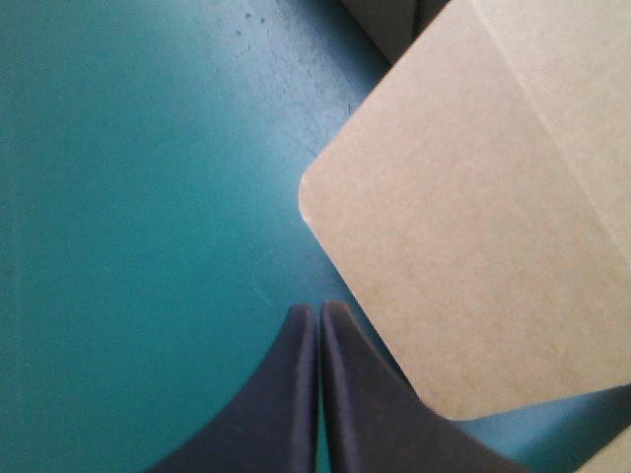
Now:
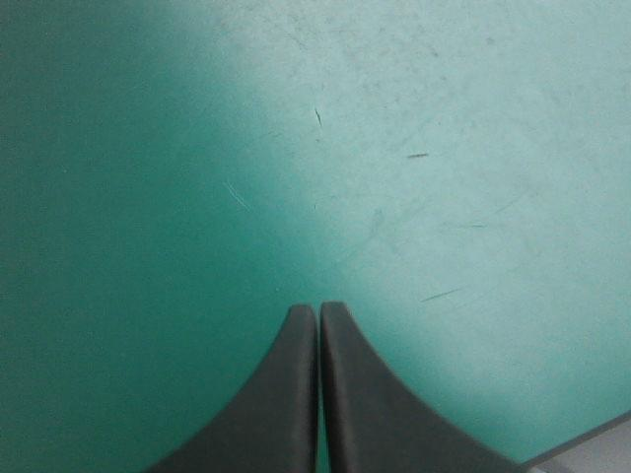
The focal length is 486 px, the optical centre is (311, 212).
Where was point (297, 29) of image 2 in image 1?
[312, 144]
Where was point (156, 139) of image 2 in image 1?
[189, 244]
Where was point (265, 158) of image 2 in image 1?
[286, 263]
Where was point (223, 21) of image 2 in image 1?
[246, 135]
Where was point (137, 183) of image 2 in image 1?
[173, 284]
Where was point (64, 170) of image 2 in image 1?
[108, 272]
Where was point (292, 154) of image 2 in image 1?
[310, 259]
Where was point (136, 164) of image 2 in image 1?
[172, 266]
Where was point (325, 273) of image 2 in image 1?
hidden
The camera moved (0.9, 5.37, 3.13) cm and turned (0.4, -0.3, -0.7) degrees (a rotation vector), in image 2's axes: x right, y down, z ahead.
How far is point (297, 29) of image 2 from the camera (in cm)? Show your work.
Match in image 1: (312, 144)
Lens distortion: small
With the camera's turn undone = (312, 144) rotated by (-0.4, 0.3, 0.7) degrees = (315, 147)
Disparity in y = 147 - 29 = 118 px
Pixels from centre = 147 - 212 = -65 px
Depth = (focal length * move down - pixels from centre * move ahead) / disparity = (486 * 5.37 - (-65) * 3.13) / 118 = (2609.82 - (-203.45)) / 118 = 2813.27 / 118 = 23.8 cm
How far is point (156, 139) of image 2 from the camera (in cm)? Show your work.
Match in image 1: (189, 244)
Lens distortion: small
With the camera's turn undone = (189, 244) rotated by (-0.4, 0.3, 0.7) degrees = (191, 246)
Disparity in y = 246 - 139 = 107 px
Pixels from centre = 246 - 212 = 34 px
Depth = (focal length * move down - pixels from centre * move ahead) / disparity = (486 * 5.37 - 34 * 3.13) / 107 = (2609.82 - 106.42) / 107 = 2503.4 / 107 = 23.4 cm
